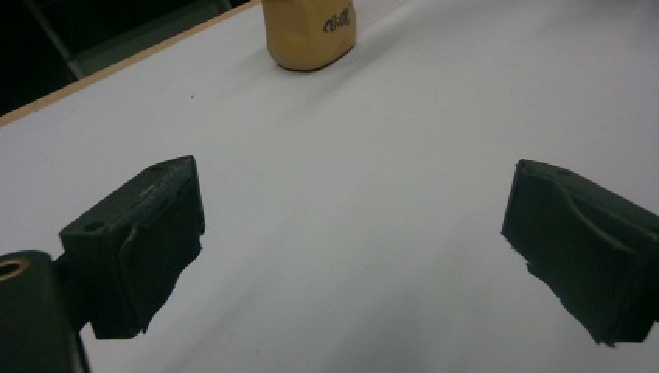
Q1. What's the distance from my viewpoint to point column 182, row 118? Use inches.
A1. 10.9

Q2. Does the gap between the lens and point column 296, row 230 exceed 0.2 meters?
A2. No

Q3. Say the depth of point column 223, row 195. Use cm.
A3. 20.2

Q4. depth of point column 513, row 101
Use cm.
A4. 22.2

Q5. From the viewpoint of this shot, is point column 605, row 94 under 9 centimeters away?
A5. No

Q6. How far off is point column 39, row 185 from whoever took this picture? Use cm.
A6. 24.0

